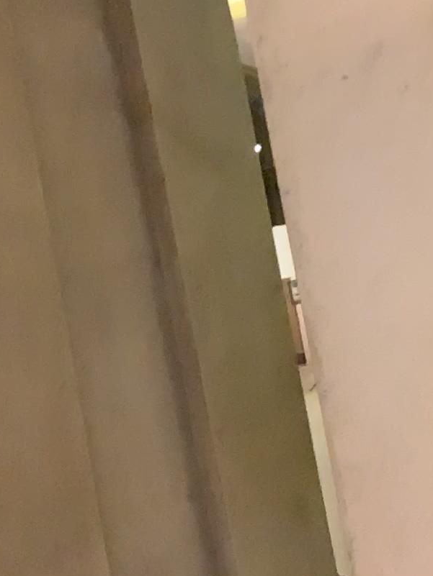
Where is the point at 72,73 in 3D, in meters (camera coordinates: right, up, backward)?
(-0.55, 0.83, -4.48)

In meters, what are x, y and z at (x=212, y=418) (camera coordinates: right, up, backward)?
(-0.01, -0.52, -4.60)

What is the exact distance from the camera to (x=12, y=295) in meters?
4.06

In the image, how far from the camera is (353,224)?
83.4 inches

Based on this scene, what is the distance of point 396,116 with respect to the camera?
2007 mm

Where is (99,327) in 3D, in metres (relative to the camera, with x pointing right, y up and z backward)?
(-0.43, -0.15, -4.36)

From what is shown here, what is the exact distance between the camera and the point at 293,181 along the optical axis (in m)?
2.21

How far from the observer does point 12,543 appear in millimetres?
3944

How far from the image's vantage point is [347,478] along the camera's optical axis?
2.23 metres

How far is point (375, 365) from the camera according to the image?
2.13m

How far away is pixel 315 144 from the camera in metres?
2.17

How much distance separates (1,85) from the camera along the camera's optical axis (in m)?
4.17
